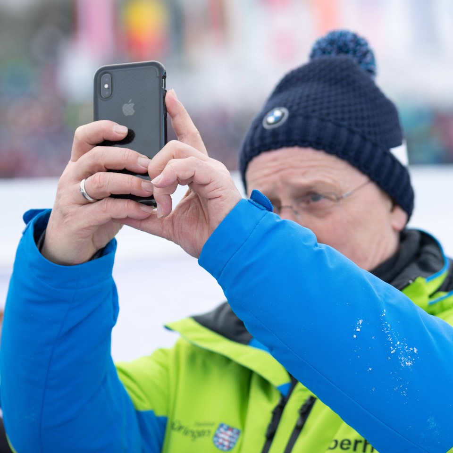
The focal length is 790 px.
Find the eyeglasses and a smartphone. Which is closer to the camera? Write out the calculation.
Eyeglasses: pixel (316, 202), depth ≈ 104.5 cm
Smartphone: pixel (134, 108), depth ≈ 79.0 cm
Compare the depths: 79.0 < 104.5
Closer: smartphone
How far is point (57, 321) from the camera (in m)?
0.830
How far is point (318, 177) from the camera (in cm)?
102.9
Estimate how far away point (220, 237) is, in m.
0.727
